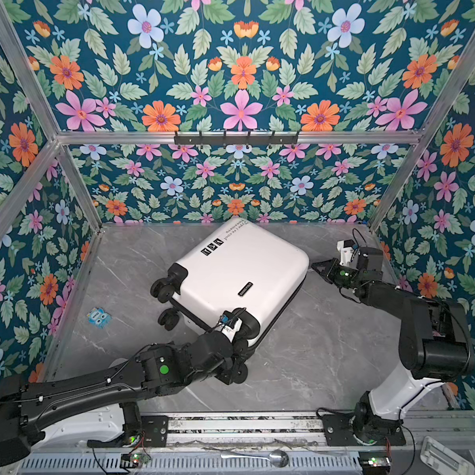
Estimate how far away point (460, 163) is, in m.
0.826
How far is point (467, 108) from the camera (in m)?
0.798
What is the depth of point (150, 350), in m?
0.549
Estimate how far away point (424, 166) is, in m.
0.963
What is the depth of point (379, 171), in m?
1.067
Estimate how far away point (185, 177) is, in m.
1.088
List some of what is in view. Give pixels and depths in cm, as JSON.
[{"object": "black hook rail", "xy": [194, 138], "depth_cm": 92.9}, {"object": "metal spoon", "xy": [280, 458], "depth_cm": 68.7}]
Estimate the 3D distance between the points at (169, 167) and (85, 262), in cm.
50.9
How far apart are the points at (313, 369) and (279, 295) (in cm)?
26.4
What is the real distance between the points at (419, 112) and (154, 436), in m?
1.205
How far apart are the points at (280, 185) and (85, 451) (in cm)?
102.1
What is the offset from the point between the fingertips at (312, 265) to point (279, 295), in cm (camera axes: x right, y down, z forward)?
-14.6, 7.6, -17.2
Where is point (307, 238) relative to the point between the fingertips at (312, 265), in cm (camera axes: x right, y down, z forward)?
4.9, -9.8, 22.5
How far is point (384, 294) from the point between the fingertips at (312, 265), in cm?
31.8
